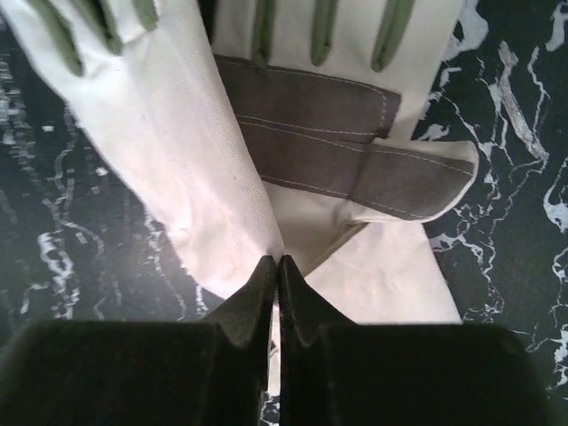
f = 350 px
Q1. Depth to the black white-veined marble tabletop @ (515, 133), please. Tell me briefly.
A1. Looking through the camera, the black white-veined marble tabletop @ (515, 133) is about 8.4 in away.

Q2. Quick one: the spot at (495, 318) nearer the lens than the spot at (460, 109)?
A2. no

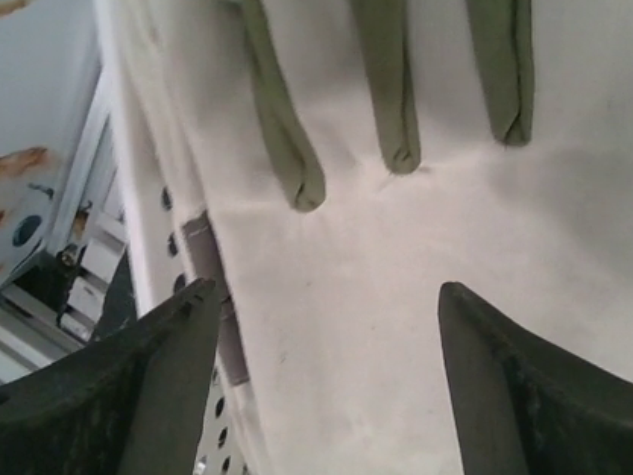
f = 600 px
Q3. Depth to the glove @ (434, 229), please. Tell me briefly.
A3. Looking through the camera, the glove @ (434, 229) is about 7.3 in away.

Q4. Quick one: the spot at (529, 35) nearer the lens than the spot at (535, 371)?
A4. no

